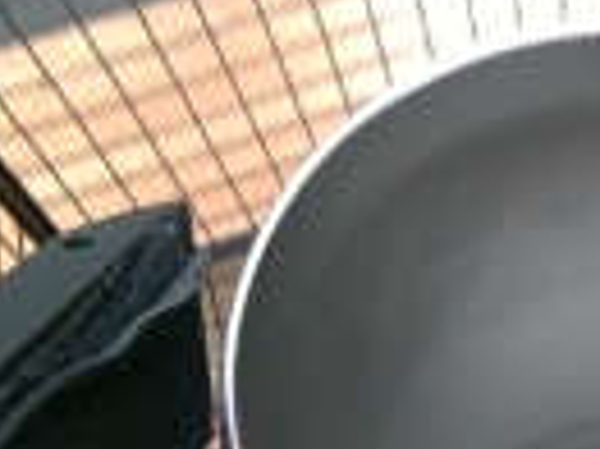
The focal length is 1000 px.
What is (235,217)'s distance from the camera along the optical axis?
32.4cm

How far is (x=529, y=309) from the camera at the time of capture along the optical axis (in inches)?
5.67

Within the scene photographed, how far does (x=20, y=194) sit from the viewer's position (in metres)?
0.277

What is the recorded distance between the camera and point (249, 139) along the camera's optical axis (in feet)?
1.128

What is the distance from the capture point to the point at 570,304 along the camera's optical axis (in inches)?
5.65

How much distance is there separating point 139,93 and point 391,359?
25.4cm

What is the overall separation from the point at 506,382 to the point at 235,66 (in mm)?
242

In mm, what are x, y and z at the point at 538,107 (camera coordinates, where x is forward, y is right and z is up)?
(130, 31, 16)

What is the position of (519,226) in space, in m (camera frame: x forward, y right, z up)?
(0.140, 0.031, 0.000)

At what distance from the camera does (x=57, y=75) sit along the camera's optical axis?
39.2 cm

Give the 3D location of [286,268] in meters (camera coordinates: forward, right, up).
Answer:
(0.123, -0.001, -0.005)

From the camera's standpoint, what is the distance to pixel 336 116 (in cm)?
34.0

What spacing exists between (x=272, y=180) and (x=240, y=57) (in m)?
0.063

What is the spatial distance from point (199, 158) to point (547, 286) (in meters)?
0.215

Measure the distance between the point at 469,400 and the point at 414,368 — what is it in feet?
0.037

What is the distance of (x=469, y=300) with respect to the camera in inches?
5.60

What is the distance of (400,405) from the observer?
13.8cm

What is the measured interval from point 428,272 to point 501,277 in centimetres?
1.2
